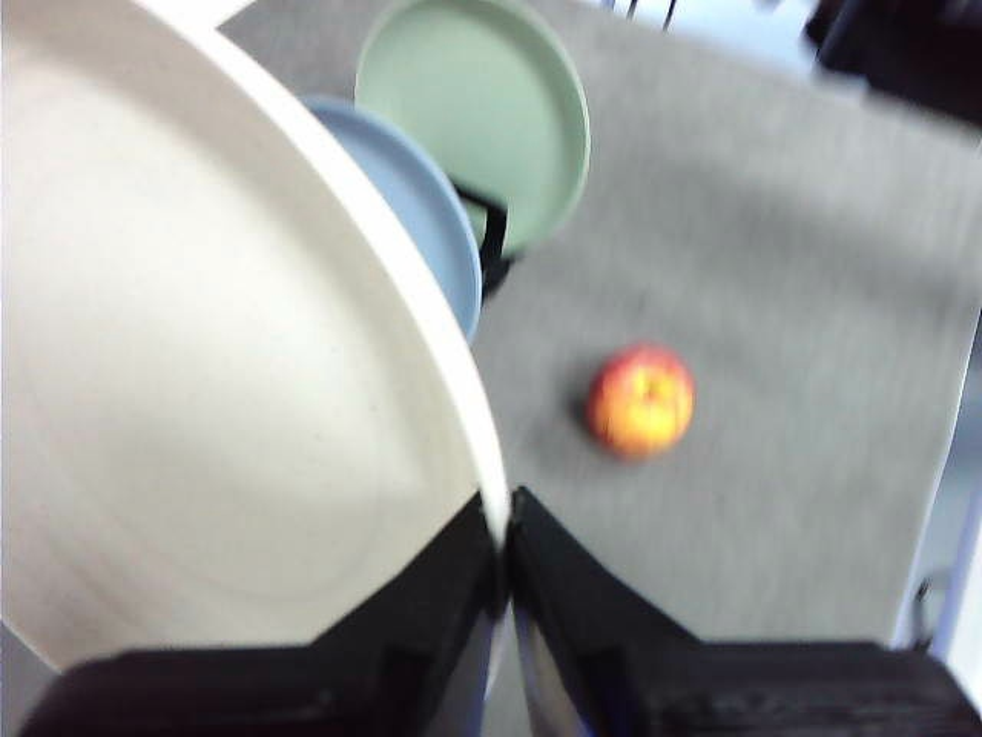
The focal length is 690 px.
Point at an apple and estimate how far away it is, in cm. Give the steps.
Location: (642, 392)
Edge pixels: (599, 372), (684, 429)
Size in the image = sqrt((684 - 599)**2 + (429 - 372)**2) = 102 px
Physical size ~ 6.9 cm
Depth = focal length * physical size / size in the image = 690 * 6.9 / 102 = 46.7 cm
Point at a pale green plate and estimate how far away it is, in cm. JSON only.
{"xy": [471, 76], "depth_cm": 51.6}
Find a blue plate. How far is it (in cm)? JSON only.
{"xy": [415, 185], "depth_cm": 41.5}
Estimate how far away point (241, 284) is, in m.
0.142
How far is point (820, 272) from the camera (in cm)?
61.3
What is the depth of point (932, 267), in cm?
62.2
